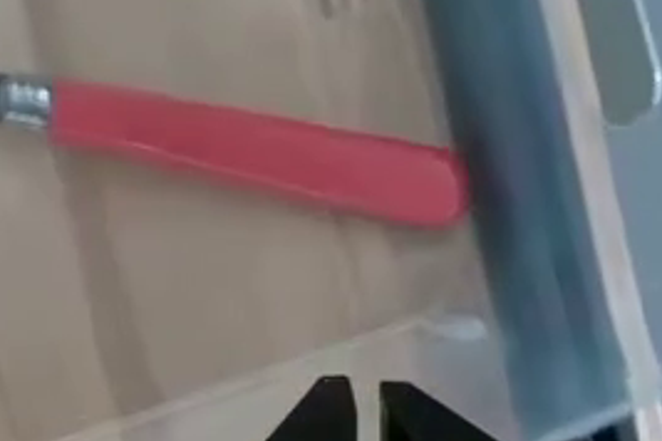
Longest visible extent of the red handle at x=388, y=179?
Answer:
0.097 m.
